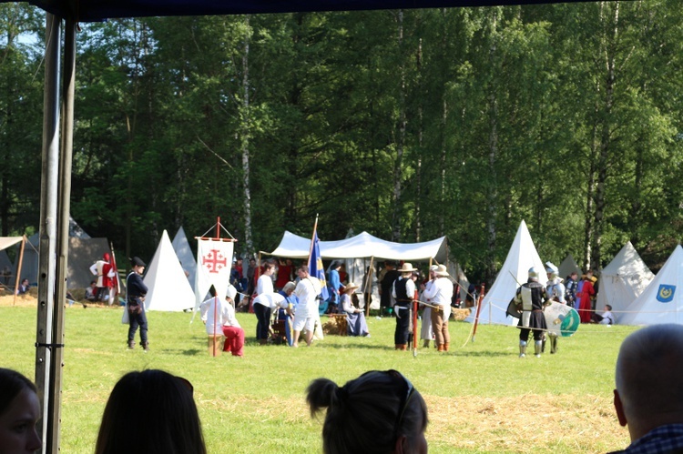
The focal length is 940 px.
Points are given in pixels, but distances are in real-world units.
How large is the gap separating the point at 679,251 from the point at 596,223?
8.02 m

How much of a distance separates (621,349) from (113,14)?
2.60 m

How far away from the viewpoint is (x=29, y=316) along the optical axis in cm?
2155

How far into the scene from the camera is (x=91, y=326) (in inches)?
750

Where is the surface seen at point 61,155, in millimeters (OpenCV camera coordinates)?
(-1155, -297, 3869)

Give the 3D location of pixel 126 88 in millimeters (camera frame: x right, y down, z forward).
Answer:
(-8811, -5663, 38375)

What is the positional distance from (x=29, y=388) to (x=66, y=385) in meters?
8.57

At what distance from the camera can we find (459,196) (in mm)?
29344

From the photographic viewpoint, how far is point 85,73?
4134 cm

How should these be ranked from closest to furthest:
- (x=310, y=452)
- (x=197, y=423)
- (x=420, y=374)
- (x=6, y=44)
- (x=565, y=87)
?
(x=197, y=423)
(x=310, y=452)
(x=420, y=374)
(x=565, y=87)
(x=6, y=44)

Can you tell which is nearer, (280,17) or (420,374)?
(420,374)

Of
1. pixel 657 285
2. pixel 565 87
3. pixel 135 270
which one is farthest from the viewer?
pixel 565 87

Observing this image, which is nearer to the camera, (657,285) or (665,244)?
(657,285)

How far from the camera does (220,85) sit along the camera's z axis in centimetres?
3338

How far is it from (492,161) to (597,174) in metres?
5.25

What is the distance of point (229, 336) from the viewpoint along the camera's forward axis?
14.1 metres

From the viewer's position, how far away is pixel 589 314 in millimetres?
25609

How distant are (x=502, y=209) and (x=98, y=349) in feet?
64.8

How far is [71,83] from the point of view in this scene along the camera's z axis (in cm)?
385

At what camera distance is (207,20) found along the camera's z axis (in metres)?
32.2

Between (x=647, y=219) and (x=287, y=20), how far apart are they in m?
14.9

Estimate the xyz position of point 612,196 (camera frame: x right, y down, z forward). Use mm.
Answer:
(9576, -1062, 33156)

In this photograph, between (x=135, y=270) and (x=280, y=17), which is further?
(x=280, y=17)
